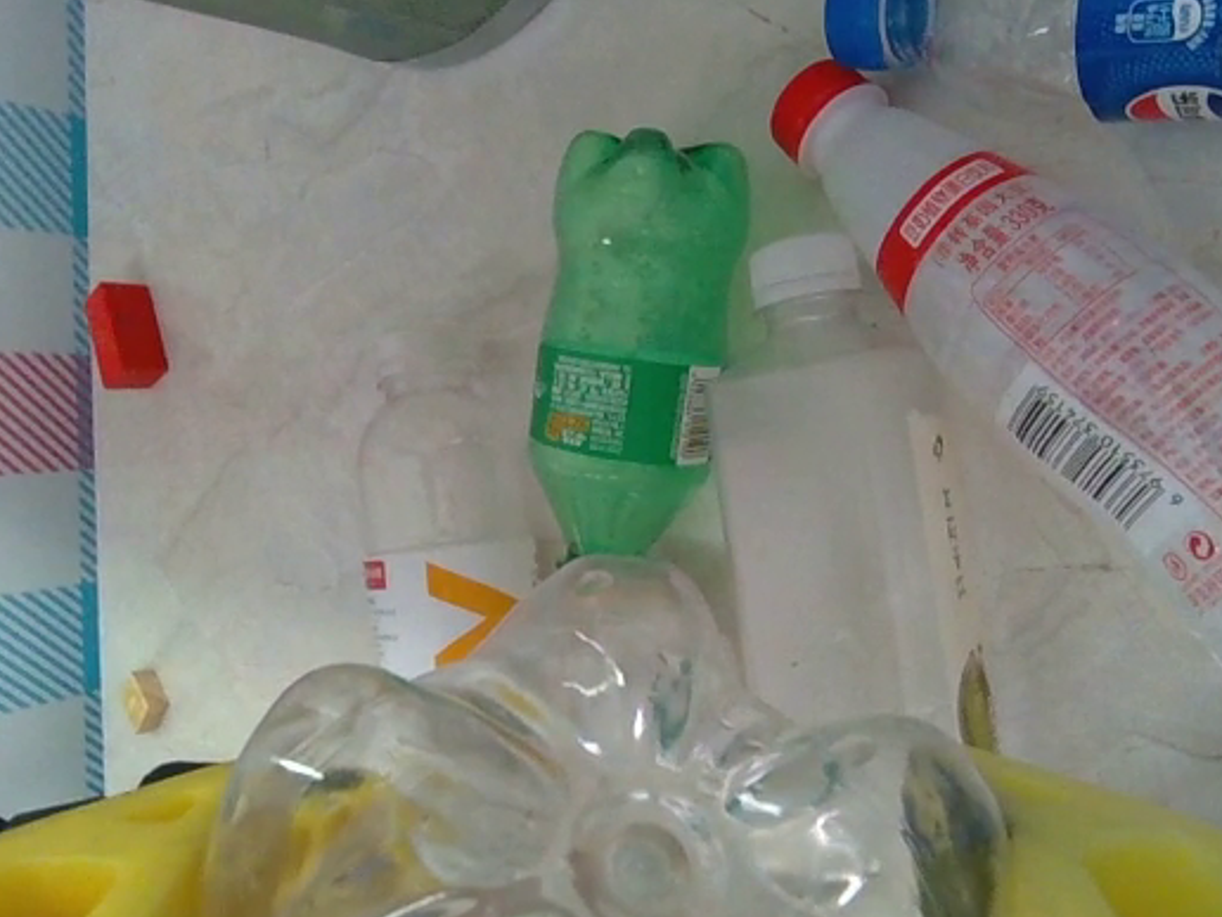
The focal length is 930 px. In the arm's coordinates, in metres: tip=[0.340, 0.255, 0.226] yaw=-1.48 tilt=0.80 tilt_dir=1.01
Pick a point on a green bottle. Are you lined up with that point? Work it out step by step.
Green bottle: at (652, 214)
Going straight down, the gripper lands at: (1063, 572)
Offset right in the image ≈ -0.099 m
Offset up in the image ≈ 0.104 m
Image right, in the arm's axes = (cos(yaw), sin(yaw)) = (cos(-1.48), sin(-1.48)) = (0.091, -0.996)
Image up, in the arm's axes = (-sin(yaw), cos(yaw)) = (0.996, 0.091)
Move = offset right * image right + offset up * image up = -0.099 * (0.091, -0.996) + 0.104 * (0.996, 0.091) = (0.095, 0.108) m
Target = tip + move = (0.340, 0.255) + (0.095, 0.108) = (0.435, 0.363) m
Length of the move = sqrt(0.095^2 + 0.108^2) = 0.144 m
Lined up (within 0.02 m)? 0.144 >= 0.02, so no
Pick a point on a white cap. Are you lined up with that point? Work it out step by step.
White cap: at (820, 261)
Going straight down, the gripper lands at: (1063, 572)
Offset right in the image ≈ -0.052 m
Offset up in the image ≈ 0.086 m
Image right, in the arm's axes = (cos(yaw), sin(yaw)) = (cos(-1.48), sin(-1.48)) = (0.091, -0.996)
Image up, in the arm's axes = (-sin(yaw), cos(yaw)) = (0.996, 0.091)
Move = offset right * image right + offset up * image up = -0.052 * (0.091, -0.996) + 0.086 * (0.996, 0.091) = (0.081, 0.060) m
Target = tip + move = (0.340, 0.255) + (0.081, 0.060) = (0.421, 0.315) m
Length of the move = sqrt(0.081^2 + 0.060^2) = 0.101 m
Lined up (within 0.02 m)? 0.101 >= 0.02, so no
